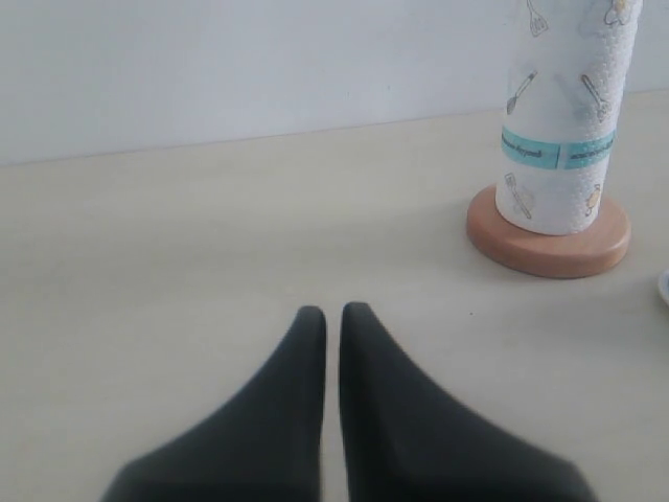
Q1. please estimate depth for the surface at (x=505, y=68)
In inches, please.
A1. 26.2 in

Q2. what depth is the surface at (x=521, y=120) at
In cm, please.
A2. 38.0 cm

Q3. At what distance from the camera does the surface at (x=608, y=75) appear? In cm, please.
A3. 33.9 cm

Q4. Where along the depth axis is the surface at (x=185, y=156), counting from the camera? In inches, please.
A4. 25.2 in

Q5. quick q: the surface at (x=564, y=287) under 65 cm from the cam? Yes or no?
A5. yes

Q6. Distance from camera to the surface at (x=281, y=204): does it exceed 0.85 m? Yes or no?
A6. no

